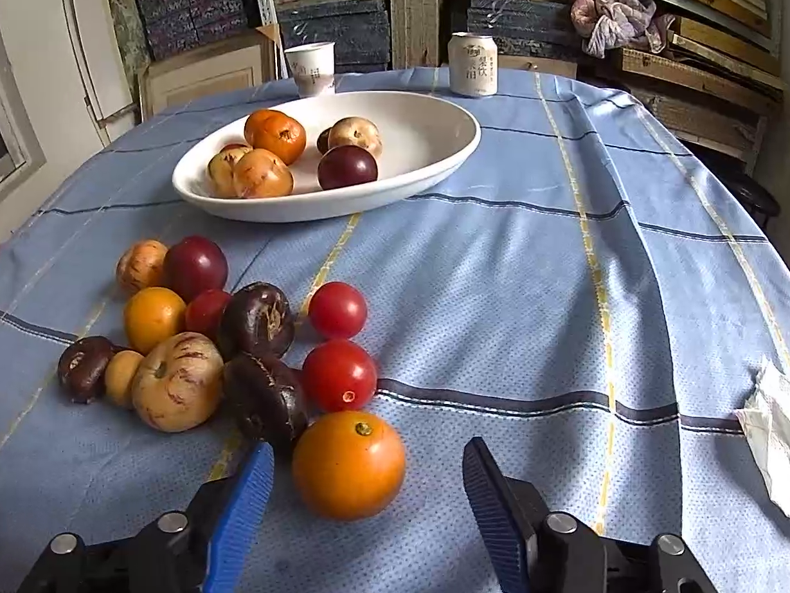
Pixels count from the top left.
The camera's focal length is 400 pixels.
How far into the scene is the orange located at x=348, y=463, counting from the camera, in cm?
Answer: That's 11.3 cm.
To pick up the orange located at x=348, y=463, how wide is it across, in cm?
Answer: Around 3.6 cm, I'd say.
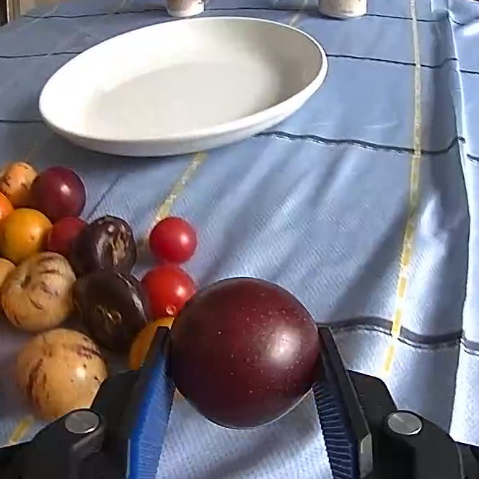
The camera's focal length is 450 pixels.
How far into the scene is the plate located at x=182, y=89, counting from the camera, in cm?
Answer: That's 40.0 cm.
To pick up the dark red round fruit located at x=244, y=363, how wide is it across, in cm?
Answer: Around 4.2 cm, I'd say.
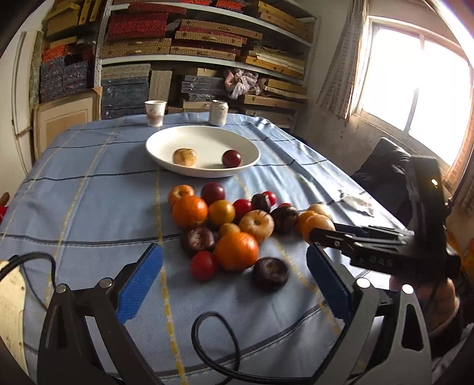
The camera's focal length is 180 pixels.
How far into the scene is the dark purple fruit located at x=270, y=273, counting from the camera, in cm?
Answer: That's 17.6 cm.
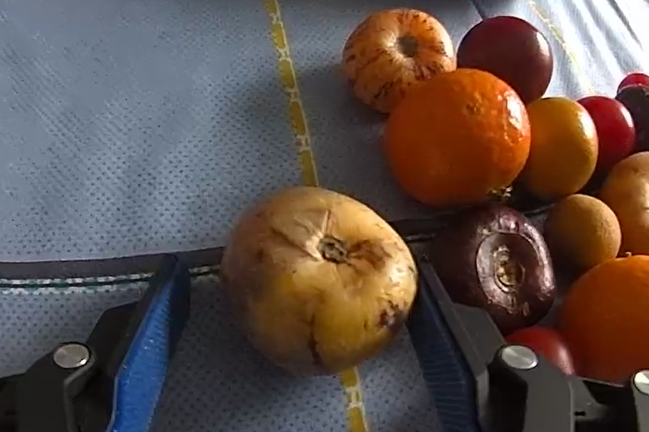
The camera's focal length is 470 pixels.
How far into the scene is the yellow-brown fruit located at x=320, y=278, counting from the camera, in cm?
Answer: That's 9.6 cm.
